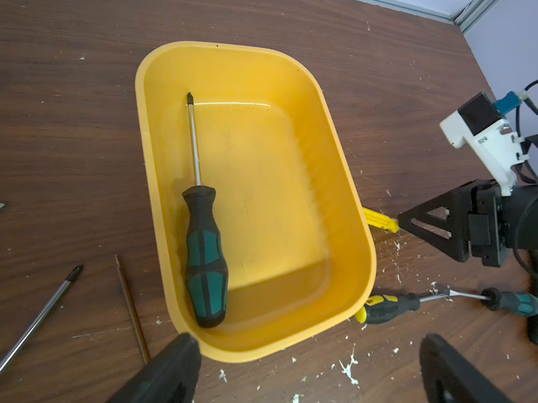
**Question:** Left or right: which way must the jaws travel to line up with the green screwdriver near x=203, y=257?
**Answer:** left

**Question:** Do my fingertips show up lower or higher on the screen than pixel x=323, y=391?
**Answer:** Higher

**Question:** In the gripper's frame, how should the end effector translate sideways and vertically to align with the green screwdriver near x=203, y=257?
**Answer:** 8.1cm to the left and 4.9cm down

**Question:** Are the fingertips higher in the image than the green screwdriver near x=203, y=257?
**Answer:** Nope

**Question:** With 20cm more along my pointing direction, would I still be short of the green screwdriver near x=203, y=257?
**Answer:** Nope

